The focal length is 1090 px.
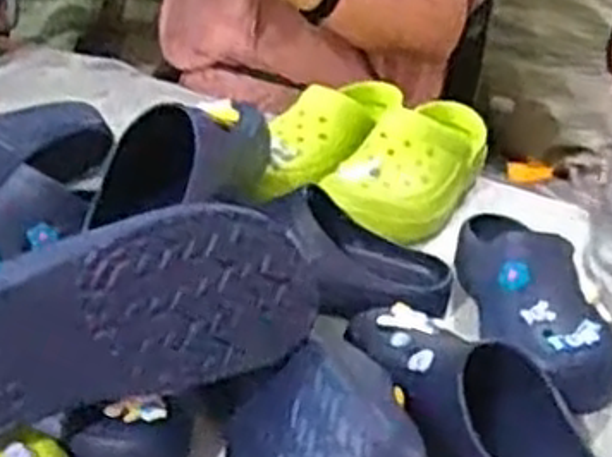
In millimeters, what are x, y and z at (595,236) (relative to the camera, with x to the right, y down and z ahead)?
(307, 9, 1146)

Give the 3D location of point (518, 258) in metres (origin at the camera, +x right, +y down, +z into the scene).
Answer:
(0.180, 0.026, 0.916)

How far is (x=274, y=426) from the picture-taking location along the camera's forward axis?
2.377 feet

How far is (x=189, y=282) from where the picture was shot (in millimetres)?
697

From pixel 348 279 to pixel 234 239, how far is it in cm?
25.5

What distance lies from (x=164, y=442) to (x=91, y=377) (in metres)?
0.08

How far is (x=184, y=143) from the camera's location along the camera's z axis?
0.94 metres

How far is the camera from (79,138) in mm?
1133

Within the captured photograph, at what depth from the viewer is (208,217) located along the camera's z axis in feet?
2.28

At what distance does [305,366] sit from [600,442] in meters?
0.28

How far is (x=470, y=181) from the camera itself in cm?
123.4

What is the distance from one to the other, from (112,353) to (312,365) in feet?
0.42

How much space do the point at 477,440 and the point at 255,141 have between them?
42.4 centimetres

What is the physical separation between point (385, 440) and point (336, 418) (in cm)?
3.7

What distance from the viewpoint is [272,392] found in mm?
746

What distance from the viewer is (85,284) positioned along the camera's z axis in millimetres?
671

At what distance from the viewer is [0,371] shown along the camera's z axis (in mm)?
664

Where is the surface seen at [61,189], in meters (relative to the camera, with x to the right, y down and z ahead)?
(-0.225, -0.035, 1.016)

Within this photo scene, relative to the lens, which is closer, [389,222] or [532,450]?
[532,450]
